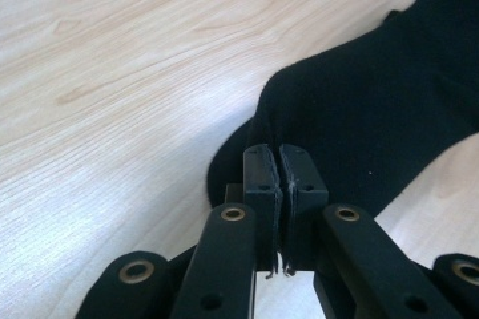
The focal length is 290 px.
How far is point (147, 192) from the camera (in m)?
0.17
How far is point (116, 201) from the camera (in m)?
0.17
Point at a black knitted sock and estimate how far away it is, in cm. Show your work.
Pixel: (375, 103)
Opposite edges: (340, 46), (409, 181)
Apparent span = √((409 - 340)² + (181 - 46)²) = 152 px
True span ≈ 8.9 cm
Depth = focal length × true span / apparent span = 290 × 8.9 / 152 = 17.0 cm
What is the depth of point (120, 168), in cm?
17.7
